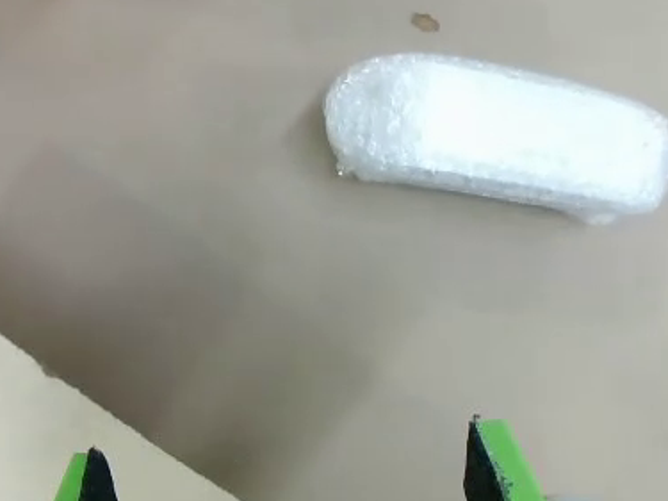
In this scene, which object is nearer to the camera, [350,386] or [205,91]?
[205,91]

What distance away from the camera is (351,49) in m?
0.342

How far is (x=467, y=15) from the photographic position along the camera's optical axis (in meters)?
0.349

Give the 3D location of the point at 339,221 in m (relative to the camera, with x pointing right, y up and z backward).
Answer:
(0.003, 0.015, -0.349)

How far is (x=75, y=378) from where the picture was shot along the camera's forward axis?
336 millimetres

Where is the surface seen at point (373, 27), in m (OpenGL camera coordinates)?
(0.023, 0.123, -0.343)

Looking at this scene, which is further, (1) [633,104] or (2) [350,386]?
(2) [350,386]

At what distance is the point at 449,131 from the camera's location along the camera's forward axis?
27.2 centimetres

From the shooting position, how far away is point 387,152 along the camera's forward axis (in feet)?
0.897

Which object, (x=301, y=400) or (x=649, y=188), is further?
(x=301, y=400)

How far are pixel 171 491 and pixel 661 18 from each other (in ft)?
1.289

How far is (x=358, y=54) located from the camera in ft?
1.124

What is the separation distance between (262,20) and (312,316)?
164 mm

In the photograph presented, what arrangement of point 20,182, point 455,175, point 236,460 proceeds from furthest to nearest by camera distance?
1. point 236,460
2. point 20,182
3. point 455,175

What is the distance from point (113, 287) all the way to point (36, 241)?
51mm

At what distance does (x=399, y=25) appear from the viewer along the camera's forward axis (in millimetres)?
344

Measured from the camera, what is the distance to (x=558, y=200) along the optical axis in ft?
0.968

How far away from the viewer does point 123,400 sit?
341 millimetres

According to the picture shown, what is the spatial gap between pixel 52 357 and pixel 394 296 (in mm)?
195

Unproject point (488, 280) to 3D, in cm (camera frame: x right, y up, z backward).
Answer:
(8.9, -1.7, -36.2)

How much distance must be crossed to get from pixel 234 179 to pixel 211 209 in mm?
20

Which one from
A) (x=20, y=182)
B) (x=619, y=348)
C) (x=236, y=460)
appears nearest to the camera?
(x=20, y=182)

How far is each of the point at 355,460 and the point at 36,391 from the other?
0.197 m
